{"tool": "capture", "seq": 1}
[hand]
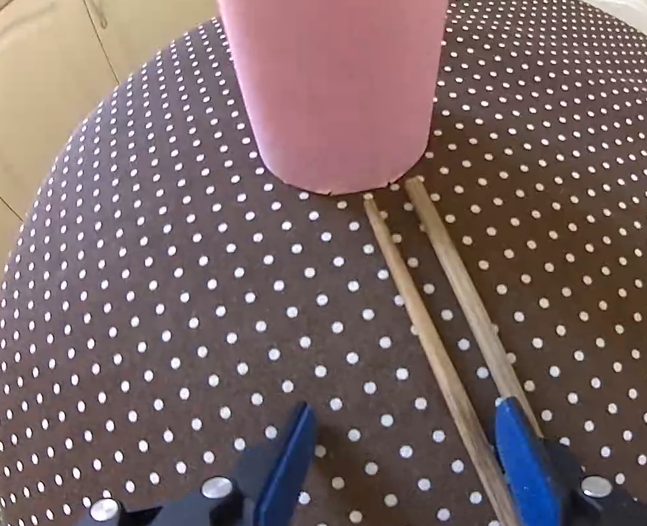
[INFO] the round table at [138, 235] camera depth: 16.9 centimeters.
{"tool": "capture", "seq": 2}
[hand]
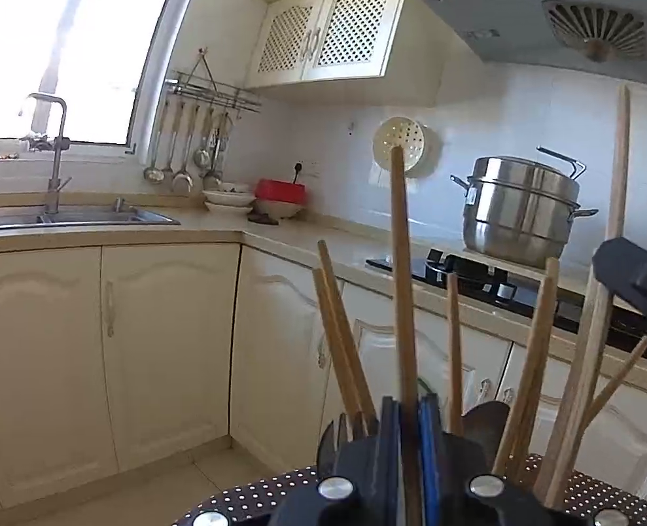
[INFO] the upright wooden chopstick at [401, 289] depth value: 14.5 centimeters.
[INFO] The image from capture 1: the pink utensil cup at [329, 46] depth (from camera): 10.5 centimeters.
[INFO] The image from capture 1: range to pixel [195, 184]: 17.9 centimeters.
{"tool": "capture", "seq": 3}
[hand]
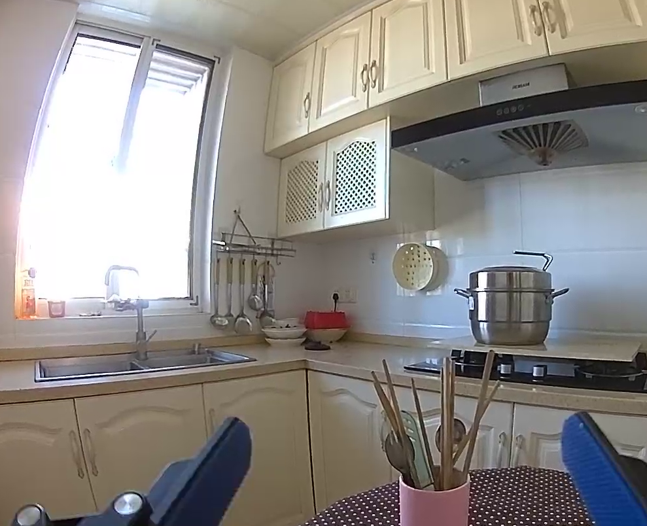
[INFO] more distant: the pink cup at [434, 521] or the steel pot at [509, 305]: The steel pot.
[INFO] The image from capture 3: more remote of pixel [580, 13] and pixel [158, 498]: Pixel [580, 13].
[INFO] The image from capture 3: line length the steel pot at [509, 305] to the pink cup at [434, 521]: 91.1 centimeters.
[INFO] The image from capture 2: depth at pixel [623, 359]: 51.7 centimeters.
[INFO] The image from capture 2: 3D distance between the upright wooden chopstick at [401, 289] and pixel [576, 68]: 132.9 centimeters.
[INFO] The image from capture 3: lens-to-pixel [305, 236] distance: 209.4 centimeters.
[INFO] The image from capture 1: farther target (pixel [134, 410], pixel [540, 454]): Pixel [134, 410].
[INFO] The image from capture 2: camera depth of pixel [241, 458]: 127.1 centimeters.
